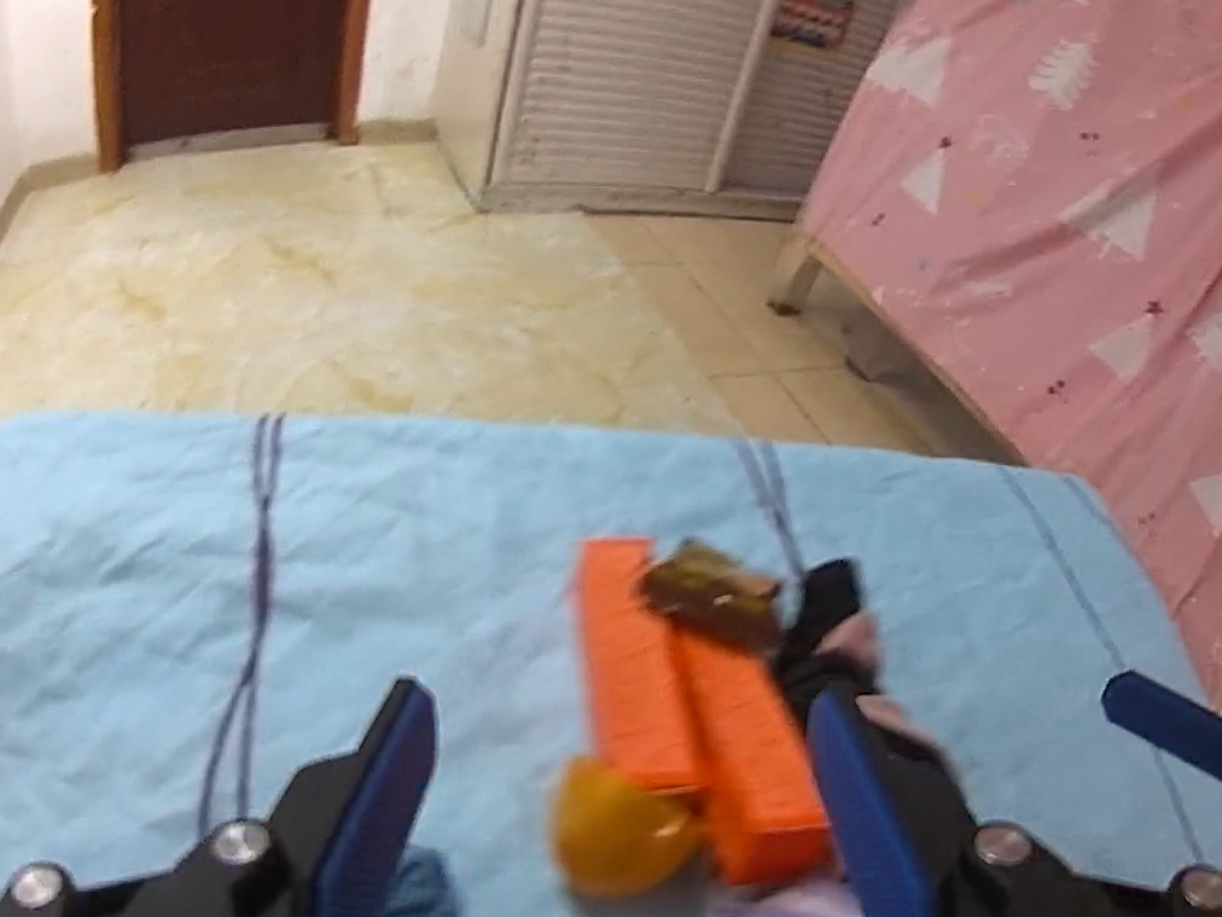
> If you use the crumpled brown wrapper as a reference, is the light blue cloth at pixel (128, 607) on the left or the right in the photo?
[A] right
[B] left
B
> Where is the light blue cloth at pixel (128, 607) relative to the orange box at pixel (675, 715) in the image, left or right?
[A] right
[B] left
B
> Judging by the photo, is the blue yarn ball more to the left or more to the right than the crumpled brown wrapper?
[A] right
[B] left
B
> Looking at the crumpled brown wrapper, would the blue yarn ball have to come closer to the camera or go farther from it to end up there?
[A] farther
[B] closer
A
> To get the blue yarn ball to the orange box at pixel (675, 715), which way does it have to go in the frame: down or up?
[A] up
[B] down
A
